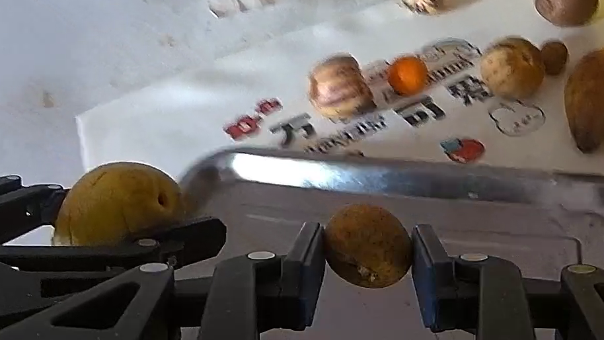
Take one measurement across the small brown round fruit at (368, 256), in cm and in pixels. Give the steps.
Actual size ≈ 2.4 cm
Edges: (368, 204), (368, 288)
Size in the image = 288 - 204 = 84 px
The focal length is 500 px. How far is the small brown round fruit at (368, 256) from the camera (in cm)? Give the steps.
Depth = focal length · actual size / size in the image = 500 · 2.4 / 84 = 14.3 cm
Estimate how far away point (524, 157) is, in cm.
32.8
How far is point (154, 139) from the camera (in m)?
0.41
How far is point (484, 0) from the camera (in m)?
0.52
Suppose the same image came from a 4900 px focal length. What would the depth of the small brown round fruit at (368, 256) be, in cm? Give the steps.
Depth = focal length · actual size / size in the image = 4900 · 2.4 / 84 = 140.0 cm
